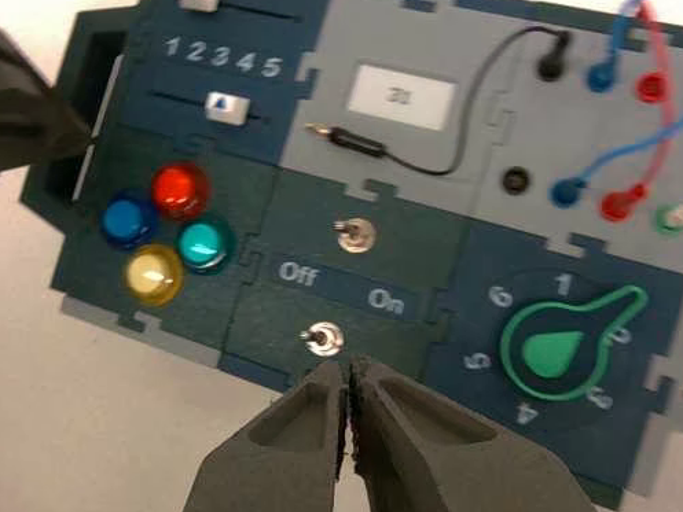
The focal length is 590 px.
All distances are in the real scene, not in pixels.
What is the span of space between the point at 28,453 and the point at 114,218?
0.221m

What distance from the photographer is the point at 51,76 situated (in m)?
0.437

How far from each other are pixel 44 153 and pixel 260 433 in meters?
0.253

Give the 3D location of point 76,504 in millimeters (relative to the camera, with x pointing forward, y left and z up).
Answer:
(400, 189, -177)

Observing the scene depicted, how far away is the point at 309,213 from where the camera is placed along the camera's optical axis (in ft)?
0.982

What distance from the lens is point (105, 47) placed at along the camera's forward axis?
0.341m

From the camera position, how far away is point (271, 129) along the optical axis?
308 millimetres

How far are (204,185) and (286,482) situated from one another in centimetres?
25.1

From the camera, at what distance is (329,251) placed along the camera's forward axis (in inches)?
11.64

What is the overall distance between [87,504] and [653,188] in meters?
0.402

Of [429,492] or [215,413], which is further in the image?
[215,413]

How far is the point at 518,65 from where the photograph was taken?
28.8 cm

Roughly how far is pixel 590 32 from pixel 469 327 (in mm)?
151

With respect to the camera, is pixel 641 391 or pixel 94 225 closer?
pixel 641 391

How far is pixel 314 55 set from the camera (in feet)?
1.008

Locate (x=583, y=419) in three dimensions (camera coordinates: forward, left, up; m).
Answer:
(0.265, -0.108, -0.074)

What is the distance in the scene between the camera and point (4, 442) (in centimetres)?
41.5

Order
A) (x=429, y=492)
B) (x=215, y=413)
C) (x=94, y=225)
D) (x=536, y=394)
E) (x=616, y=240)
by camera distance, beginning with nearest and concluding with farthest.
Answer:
(x=429, y=492) → (x=536, y=394) → (x=616, y=240) → (x=94, y=225) → (x=215, y=413)

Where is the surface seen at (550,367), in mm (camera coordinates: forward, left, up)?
(250, -88, -47)

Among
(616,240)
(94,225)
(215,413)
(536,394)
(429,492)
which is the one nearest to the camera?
(429,492)

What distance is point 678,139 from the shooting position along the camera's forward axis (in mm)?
272

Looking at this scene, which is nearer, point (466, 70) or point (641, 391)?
point (641, 391)

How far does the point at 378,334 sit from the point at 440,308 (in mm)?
32
